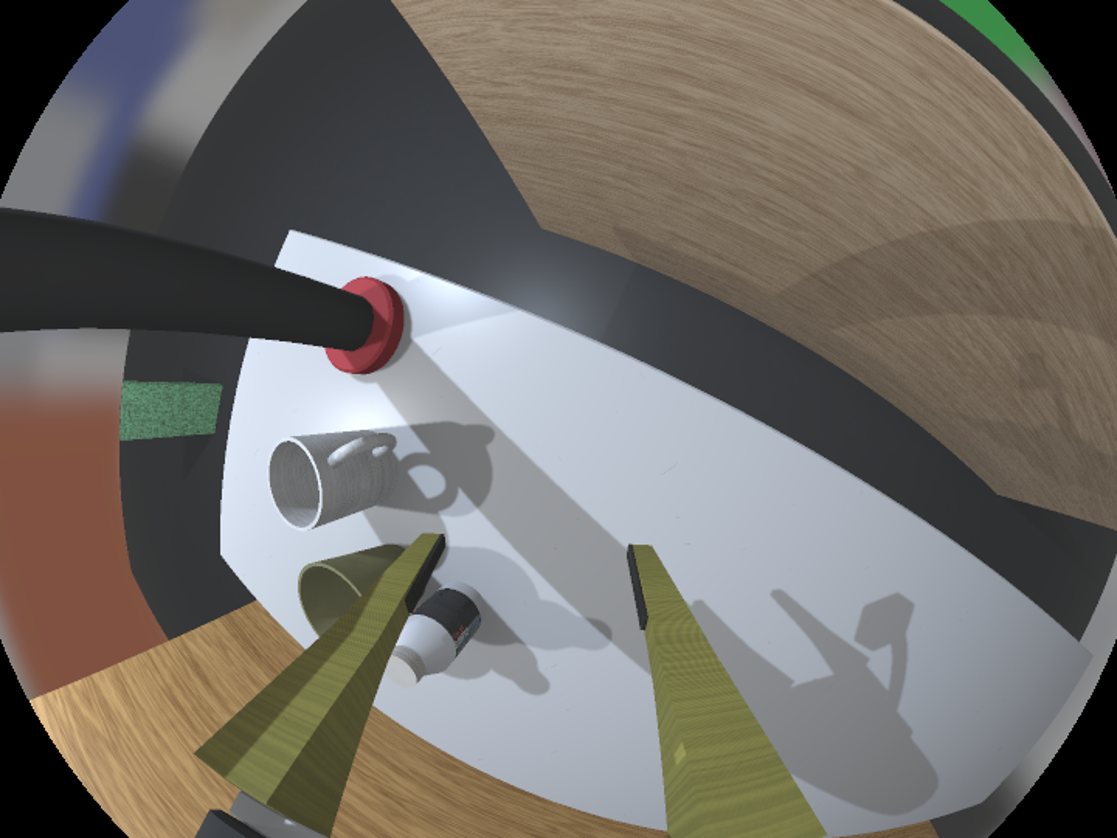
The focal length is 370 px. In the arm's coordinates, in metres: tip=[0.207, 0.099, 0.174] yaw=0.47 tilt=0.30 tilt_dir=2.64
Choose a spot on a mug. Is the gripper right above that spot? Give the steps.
Mug: at (335, 480)
Where the gripper would land: (592, 468)
Error right in the picture: about -0.172 m
Error up in the picture: about -0.012 m
Picture right, in the arm's axes = (cos(yaw), sin(yaw)) = (cos(0.47), sin(0.47)) = (0.892, 0.453)
Picture up, in the arm's axes = (-sin(yaw), cos(yaw)) = (-0.453, 0.892)
Move = error right * picture right + error up * picture up = -0.172 * (0.892, 0.453) + (-0.012) * (-0.453, 0.892) = (-0.148, -0.089) m
Target = tip + move = (0.207, 0.099) + (-0.148, -0.089) = (0.059, 0.010) m
Distance to move = sqrt((-0.148)^2 + (-0.089)^2) = 0.173 m
Lined up (within 0.02 m)? 0.173 >= 0.02, so no
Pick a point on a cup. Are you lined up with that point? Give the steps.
Cup: at (332, 590)
Where the gripper would land: (592, 468)
Error right in the picture: about -0.215 m
Error up in the picture: about -0.123 m
Picture right, in the arm's axes = (cos(yaw), sin(yaw)) = (cos(0.47), sin(0.47)) = (0.892, 0.453)
Picture up, in the arm's axes = (-sin(yaw), cos(yaw)) = (-0.453, 0.892)
Move = error right * picture right + error up * picture up = -0.215 * (0.892, 0.453) + (-0.123) * (-0.453, 0.892) = (-0.136, -0.207) m
Target = tip + move = (0.207, 0.099) + (-0.136, -0.207) = (0.071, -0.108) m
Distance to move = sqrt((-0.136)^2 + (-0.207)^2) = 0.248 m
Lined up (within 0.02 m)? 0.248 >= 0.02, so no
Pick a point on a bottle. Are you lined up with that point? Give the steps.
Bottle: at (436, 633)
Where the gripper would land: (592, 468)
Error right in the picture: about -0.095 m
Error up in the picture: about -0.118 m
Picture right, in the arm's axes = (cos(yaw), sin(yaw)) = (cos(0.47), sin(0.47)) = (0.892, 0.453)
Picture up, in the arm's axes = (-sin(yaw), cos(yaw)) = (-0.453, 0.892)
Move = error right * picture right + error up * picture up = -0.095 * (0.892, 0.453) + (-0.118) * (-0.453, 0.892) = (-0.031, -0.148) m
Target = tip + move = (0.207, 0.099) + (-0.031, -0.148) = (0.176, -0.049) m
Distance to move = sqrt((-0.031)^2 + (-0.148)^2) = 0.151 m
Lined up (within 0.02 m)? 0.151 >= 0.02, so no
